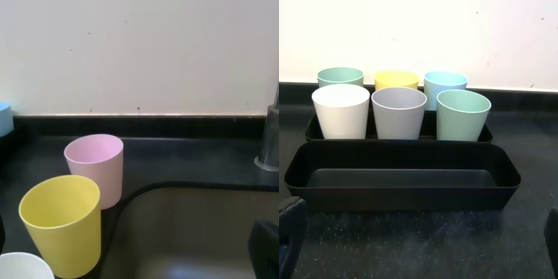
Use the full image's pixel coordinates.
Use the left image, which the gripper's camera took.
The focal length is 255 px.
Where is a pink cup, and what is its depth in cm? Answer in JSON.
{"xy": [94, 167], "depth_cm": 29.4}
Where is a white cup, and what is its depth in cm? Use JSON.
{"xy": [24, 266], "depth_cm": 18.7}
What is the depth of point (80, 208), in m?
0.274
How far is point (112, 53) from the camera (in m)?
0.482
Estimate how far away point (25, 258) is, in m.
0.185
